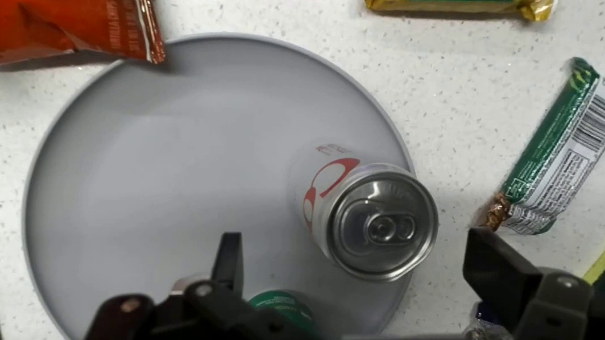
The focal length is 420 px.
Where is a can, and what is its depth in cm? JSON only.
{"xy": [364, 206], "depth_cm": 19.4}
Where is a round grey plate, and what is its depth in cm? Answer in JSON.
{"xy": [174, 140], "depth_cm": 27.5}
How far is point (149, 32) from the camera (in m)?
0.236
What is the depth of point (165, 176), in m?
0.280
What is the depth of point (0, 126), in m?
0.265
